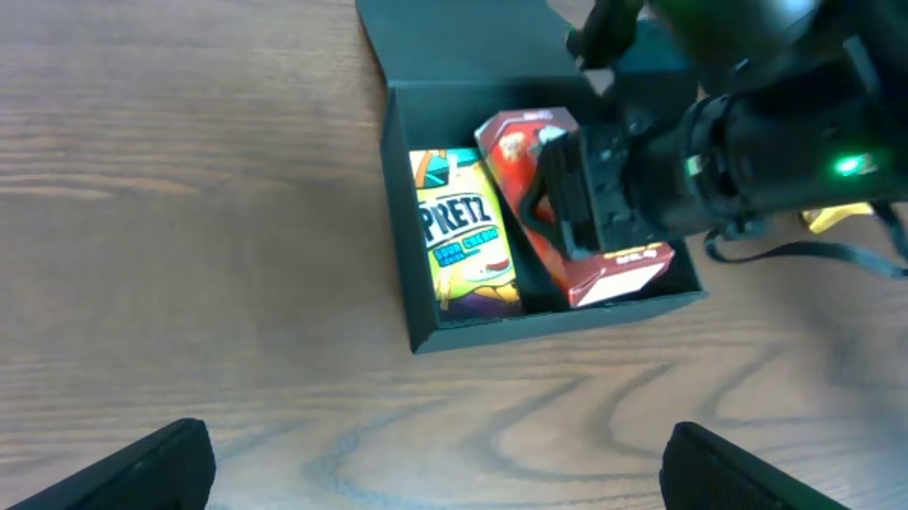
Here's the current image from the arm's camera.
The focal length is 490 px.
Check the distance from my fingertips to the red biscuit box @ 520,151. In mm, please.

My estimate: 287 mm.

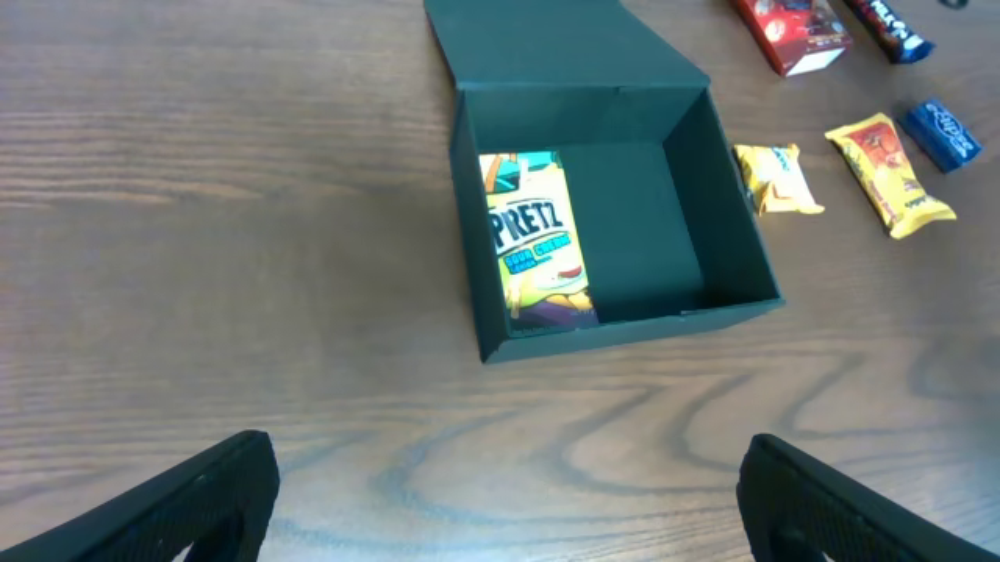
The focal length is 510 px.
Check the distance from my fingertips to the container @ 672,186. In mm, please.

My estimate: 405 mm.

